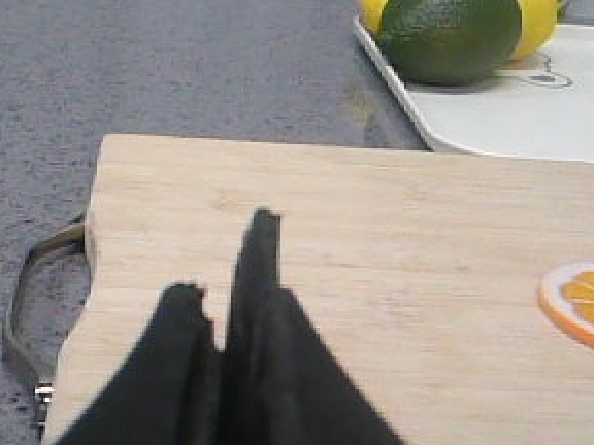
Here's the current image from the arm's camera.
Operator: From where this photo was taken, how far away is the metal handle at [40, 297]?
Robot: 32.0 centimeters
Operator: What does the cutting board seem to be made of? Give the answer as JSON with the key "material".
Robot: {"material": "wood or bamboo"}
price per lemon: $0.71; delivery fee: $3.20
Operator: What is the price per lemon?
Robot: $0.71 per lemon
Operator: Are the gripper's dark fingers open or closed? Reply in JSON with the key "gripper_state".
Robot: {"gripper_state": "closed"}
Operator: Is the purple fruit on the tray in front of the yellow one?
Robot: The fruit in front of the yellow one is dark green, not purple.
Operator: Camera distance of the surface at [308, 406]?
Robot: 9.1 centimeters
